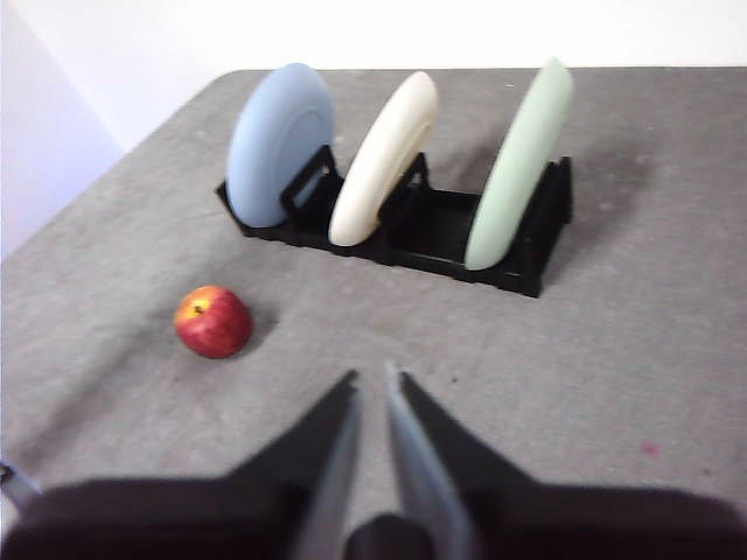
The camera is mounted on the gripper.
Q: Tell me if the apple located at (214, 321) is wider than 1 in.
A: yes
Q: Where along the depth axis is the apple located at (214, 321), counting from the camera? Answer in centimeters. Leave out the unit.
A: 52.0
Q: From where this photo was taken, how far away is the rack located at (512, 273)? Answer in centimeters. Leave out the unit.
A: 49.5
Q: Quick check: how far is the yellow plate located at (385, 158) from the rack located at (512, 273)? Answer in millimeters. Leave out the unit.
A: 160
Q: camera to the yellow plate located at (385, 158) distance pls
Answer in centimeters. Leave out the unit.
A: 47.5
